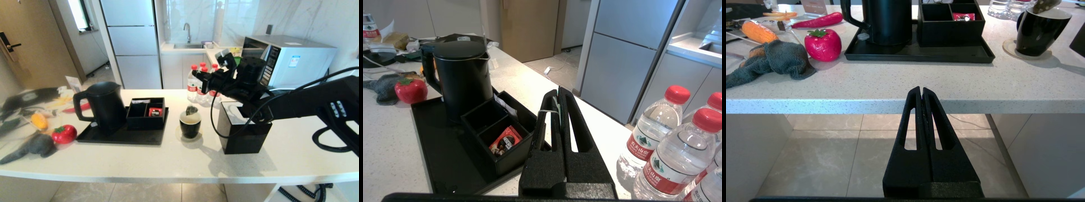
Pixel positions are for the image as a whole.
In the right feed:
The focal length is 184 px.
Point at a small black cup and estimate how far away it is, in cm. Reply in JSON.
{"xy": [1040, 31], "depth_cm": 41.7}
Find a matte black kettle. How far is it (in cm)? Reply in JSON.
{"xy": [887, 20], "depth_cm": 46.4}
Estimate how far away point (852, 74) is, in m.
0.403
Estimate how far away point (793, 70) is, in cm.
37.4
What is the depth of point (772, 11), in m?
0.737
